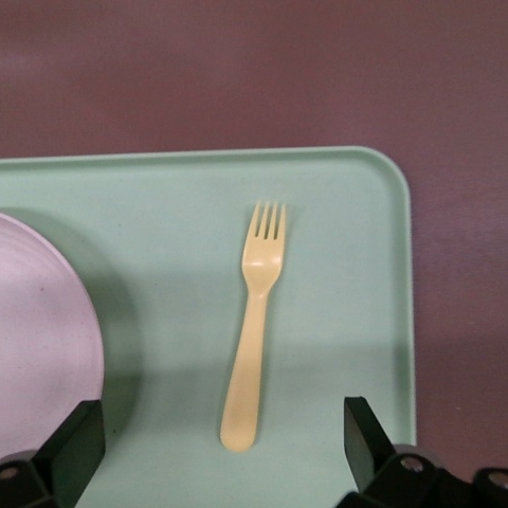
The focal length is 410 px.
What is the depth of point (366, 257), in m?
0.26
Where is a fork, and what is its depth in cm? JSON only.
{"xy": [264, 248], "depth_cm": 25.8}
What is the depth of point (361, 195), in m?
0.26
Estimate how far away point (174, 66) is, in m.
0.27
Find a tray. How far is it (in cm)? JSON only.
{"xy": [148, 227], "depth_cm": 26.3}
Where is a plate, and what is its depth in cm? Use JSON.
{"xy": [7, 344], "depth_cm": 26.0}
